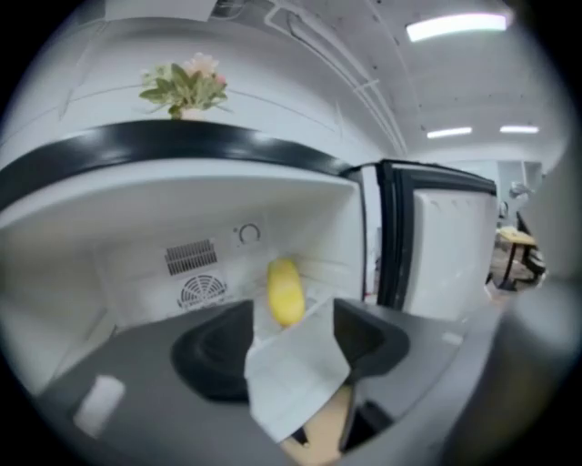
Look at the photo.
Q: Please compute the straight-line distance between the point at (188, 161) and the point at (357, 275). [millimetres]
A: 216 mm
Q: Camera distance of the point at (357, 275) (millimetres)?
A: 183 mm
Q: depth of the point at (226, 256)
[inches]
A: 9.8 in
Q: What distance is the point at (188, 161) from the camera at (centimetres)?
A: 4.7 cm
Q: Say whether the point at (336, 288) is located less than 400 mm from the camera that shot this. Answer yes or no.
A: yes
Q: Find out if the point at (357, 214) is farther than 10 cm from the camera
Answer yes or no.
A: yes
